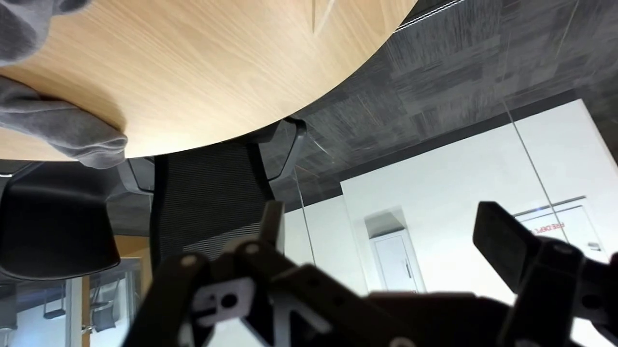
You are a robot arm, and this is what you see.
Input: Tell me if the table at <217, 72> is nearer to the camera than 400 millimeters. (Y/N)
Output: N
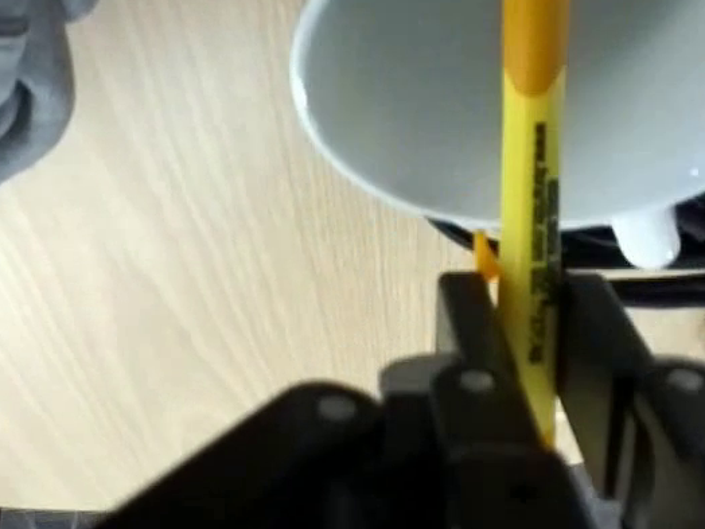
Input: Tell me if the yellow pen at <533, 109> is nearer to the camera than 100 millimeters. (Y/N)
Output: N
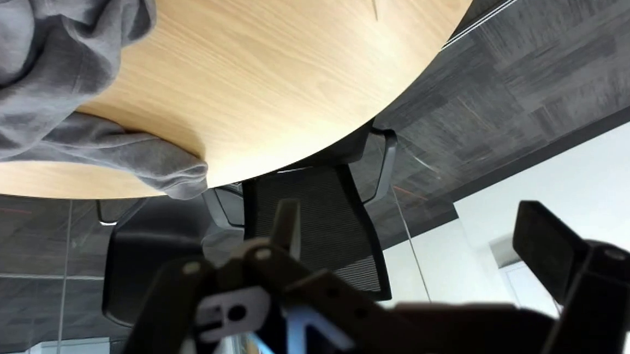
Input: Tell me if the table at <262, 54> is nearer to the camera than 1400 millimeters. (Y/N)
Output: Y
